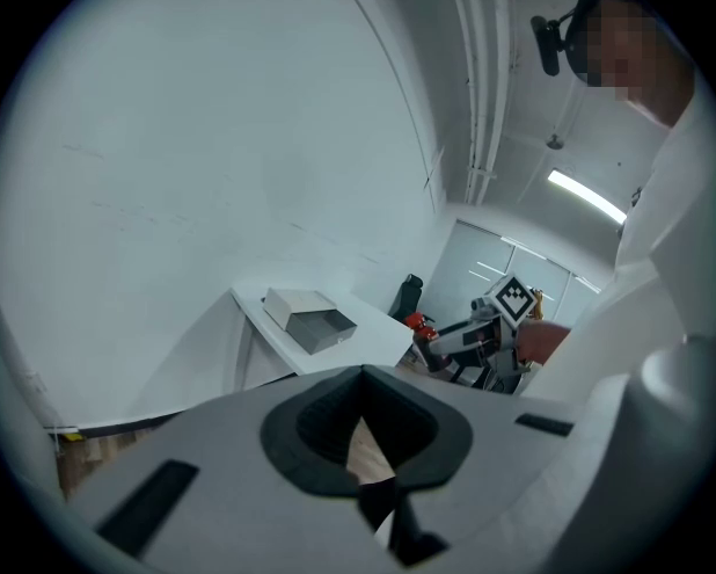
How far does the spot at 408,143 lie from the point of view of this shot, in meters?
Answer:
Approximately 0.993 m
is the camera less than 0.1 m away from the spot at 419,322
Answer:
Nope
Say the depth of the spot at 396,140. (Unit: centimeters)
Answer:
Approximately 89.2 cm
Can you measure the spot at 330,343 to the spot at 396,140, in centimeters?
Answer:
Approximately 120.4 cm
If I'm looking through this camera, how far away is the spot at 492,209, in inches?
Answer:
Approximately 85.7 in
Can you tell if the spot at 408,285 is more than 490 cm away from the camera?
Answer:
Nope
